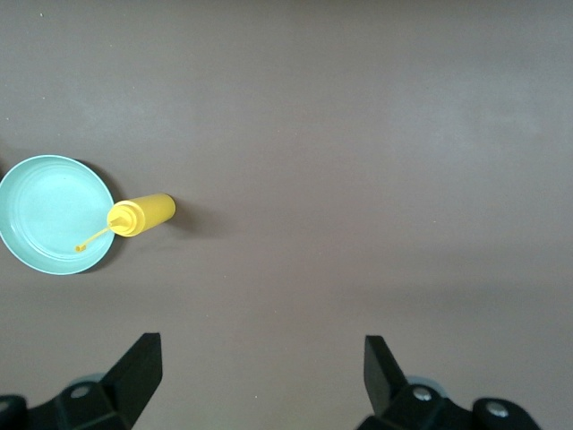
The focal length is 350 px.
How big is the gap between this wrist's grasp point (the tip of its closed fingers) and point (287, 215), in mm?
424

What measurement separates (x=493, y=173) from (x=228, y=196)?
44.2cm

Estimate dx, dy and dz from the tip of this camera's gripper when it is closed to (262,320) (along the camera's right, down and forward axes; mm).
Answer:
(-35, 123, 447)

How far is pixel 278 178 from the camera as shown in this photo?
57.4cm

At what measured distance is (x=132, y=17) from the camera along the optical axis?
0.538 meters

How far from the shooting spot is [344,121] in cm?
56.1

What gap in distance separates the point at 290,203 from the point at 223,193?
113 millimetres

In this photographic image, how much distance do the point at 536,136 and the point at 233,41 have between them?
51.5 cm

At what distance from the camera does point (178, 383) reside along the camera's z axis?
0.630 m

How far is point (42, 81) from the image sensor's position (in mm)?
553

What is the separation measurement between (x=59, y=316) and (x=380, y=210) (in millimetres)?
594

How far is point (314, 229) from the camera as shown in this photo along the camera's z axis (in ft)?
1.924

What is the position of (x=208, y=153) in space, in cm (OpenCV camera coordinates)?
(-13.2, -10.3, 56.8)

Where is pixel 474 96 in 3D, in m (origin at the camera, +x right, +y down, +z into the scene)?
(0.300, -0.194, 0.554)

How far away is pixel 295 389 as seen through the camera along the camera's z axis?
0.630 metres

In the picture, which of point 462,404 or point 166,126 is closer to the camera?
point 166,126

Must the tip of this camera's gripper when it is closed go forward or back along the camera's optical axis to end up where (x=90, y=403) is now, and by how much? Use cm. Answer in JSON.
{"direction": "back", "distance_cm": 6.3}

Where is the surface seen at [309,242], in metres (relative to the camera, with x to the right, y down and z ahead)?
(0.035, 0.044, 0.590)

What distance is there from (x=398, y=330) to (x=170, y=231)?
1.424 ft

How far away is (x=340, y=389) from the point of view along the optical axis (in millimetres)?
630

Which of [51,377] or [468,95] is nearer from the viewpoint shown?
[468,95]

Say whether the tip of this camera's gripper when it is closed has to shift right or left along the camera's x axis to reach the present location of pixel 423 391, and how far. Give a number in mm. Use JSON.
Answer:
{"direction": "right", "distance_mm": 51}

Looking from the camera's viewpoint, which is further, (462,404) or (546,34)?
(462,404)

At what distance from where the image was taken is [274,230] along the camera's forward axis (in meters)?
0.587

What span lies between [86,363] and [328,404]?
1.471ft
